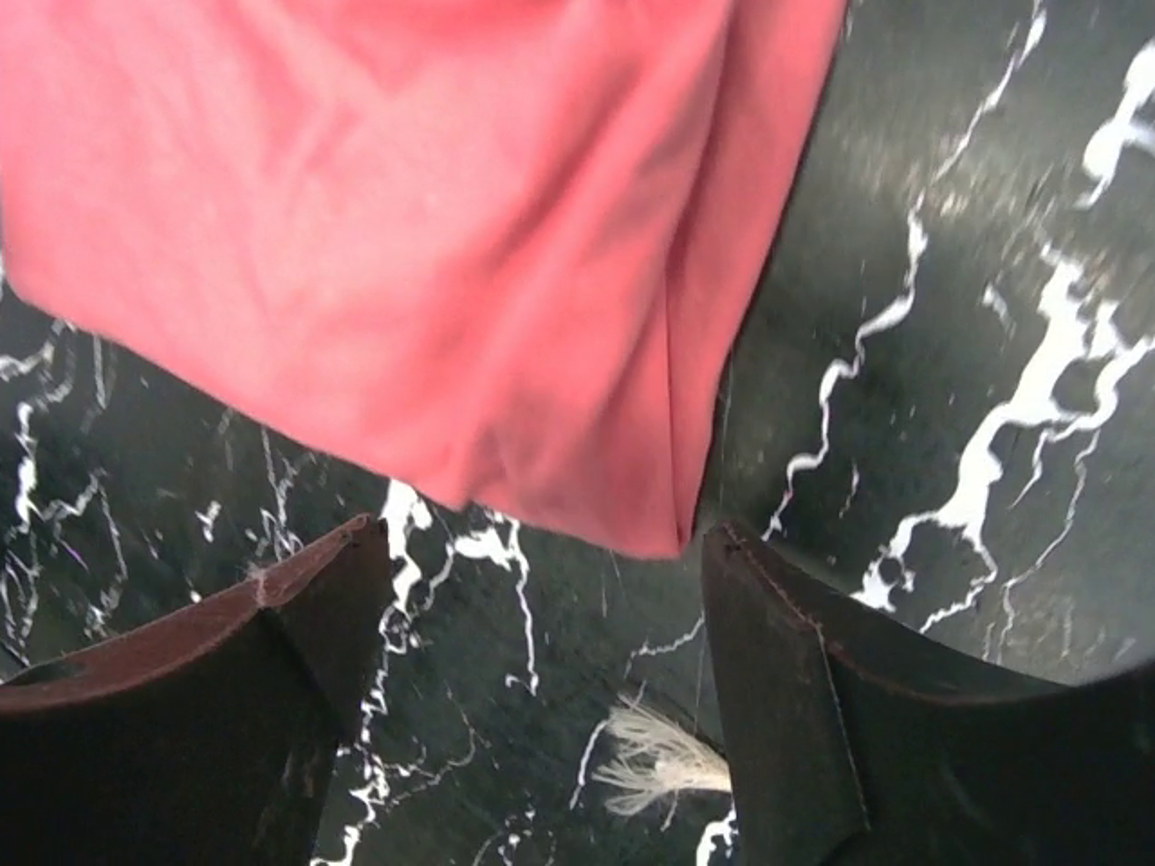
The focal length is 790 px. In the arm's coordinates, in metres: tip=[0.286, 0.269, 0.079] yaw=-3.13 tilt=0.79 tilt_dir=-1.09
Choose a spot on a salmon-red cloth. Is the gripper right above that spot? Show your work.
Salmon-red cloth: pixel (406, 211)
Going straight down, the gripper lands at: (627, 480)
Error right in the image: about -0.045 m
Error up in the image: about 0.064 m
Image right, in the arm's axes = (cos(yaw), sin(yaw)) = (cos(-3.13), sin(-3.13)) = (-1.000, -0.012)
Image up, in the arm's axes = (-sin(yaw), cos(yaw)) = (0.012, -1.000)
Move = error right * image right + error up * image up = -0.045 * (-1.000, -0.012) + 0.064 * (0.012, -1.000) = (0.046, -0.063) m
New position = tip + move = (0.286, 0.269) + (0.046, -0.063) = (0.332, 0.206) m
Distance to move = sqrt(0.046^2 + (-0.063)^2) = 0.078 m
Lined up (within 0.02 m)? 0.078 >= 0.02, so no
